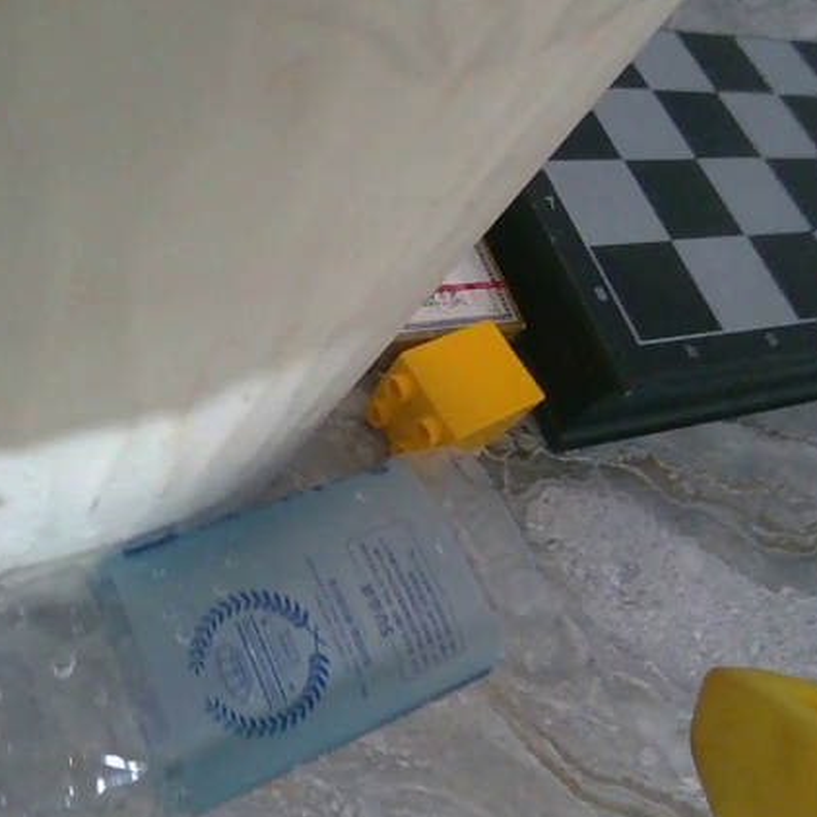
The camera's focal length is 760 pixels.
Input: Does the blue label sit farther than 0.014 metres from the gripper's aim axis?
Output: yes
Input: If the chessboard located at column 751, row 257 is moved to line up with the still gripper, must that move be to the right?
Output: no
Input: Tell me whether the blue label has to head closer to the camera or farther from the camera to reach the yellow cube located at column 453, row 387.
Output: farther
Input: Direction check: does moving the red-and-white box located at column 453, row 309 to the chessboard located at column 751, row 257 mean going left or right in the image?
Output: right
